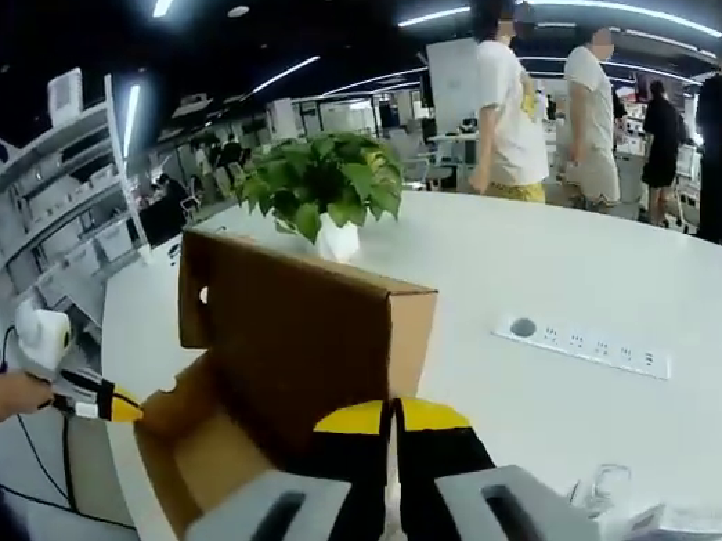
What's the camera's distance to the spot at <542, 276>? Maybe 47.0 centimetres.
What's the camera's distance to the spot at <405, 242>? Maybe 70.9 centimetres.
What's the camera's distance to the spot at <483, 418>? Maybe 27.5 centimetres.
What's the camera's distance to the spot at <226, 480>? Maybe 25.3 centimetres.
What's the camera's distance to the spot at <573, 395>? Maybe 25.6 centimetres.
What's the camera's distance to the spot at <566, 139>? Maybe 201.2 centimetres.
